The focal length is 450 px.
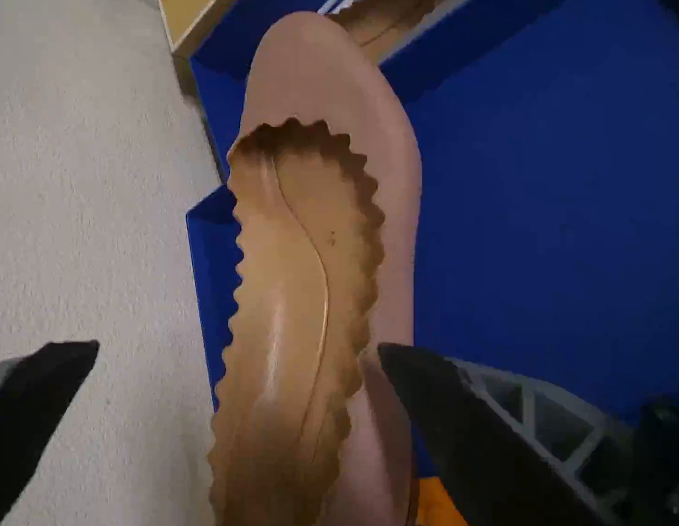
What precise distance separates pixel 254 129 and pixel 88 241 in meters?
0.18

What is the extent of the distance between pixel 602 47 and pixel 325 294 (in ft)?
0.51

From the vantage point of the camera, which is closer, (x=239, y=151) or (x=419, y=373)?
(x=419, y=373)

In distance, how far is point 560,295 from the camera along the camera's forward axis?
0.19 metres

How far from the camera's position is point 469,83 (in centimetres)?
22.0

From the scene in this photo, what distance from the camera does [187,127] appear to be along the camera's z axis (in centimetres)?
48.2

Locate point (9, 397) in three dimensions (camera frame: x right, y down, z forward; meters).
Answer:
(-0.059, 0.026, 0.070)

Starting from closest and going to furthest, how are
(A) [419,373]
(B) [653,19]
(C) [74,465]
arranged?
1. (A) [419,373]
2. (B) [653,19]
3. (C) [74,465]

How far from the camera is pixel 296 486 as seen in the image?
16.4cm

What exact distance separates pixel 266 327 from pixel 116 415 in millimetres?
145

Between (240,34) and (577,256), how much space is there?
37.7 centimetres

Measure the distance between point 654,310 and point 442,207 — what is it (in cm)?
9.6

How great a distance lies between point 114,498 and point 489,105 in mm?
291

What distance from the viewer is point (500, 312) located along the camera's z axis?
7.88 inches

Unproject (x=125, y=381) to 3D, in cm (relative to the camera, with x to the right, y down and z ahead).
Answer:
(-13.9, 8.1, 28.0)

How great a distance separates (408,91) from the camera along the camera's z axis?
22.8 centimetres

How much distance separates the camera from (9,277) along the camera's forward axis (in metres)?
0.24

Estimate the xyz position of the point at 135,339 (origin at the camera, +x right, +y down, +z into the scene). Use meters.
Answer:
(-0.142, 0.057, 0.302)

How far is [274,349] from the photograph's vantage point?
0.631 feet

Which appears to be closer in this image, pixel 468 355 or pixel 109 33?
pixel 468 355

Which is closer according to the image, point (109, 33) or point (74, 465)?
point (74, 465)

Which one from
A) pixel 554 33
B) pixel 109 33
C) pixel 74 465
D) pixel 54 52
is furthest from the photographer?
pixel 109 33

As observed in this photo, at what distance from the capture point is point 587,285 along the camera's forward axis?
7.17 inches
